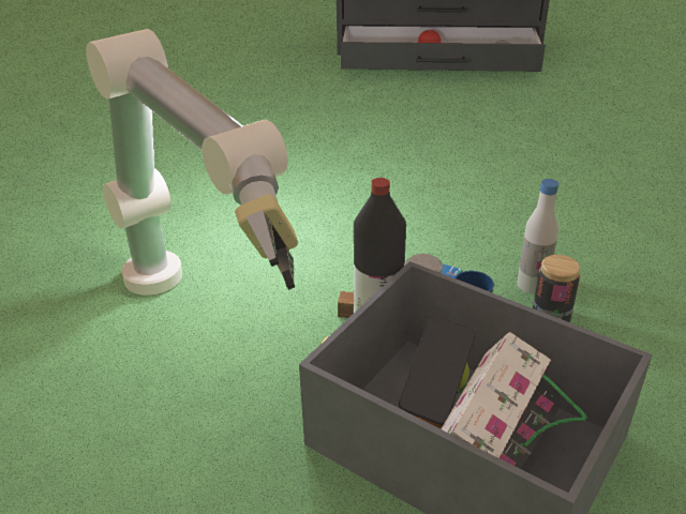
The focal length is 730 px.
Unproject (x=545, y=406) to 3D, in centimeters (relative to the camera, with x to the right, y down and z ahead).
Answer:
(30.2, 22.3, 108.7)

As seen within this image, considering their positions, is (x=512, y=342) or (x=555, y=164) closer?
(x=512, y=342)

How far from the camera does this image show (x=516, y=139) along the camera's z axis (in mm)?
1957

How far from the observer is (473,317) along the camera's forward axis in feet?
3.889

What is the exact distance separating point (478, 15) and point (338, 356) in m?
1.646

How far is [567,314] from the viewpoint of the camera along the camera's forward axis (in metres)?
1.311

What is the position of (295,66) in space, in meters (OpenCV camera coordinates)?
(-0.158, -0.631, 2.415)

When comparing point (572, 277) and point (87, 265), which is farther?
point (87, 265)

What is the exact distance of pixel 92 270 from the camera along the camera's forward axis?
1502mm

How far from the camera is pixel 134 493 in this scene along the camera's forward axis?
1.056 metres

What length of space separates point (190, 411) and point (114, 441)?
0.124 meters

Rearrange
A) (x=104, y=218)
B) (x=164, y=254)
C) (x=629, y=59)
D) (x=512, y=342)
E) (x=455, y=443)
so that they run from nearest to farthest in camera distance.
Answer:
1. (x=455, y=443)
2. (x=512, y=342)
3. (x=164, y=254)
4. (x=104, y=218)
5. (x=629, y=59)

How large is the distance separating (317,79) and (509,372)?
61.60 inches

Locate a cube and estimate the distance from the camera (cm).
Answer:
[345, 304], 134.8 cm

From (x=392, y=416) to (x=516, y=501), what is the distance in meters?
0.184

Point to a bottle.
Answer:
(539, 237)

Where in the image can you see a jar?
(557, 286)

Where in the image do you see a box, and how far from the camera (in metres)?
[497,395], 0.945 metres

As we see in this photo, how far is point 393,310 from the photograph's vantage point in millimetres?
1210

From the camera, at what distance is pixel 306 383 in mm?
1038

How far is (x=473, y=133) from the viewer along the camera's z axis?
1993mm
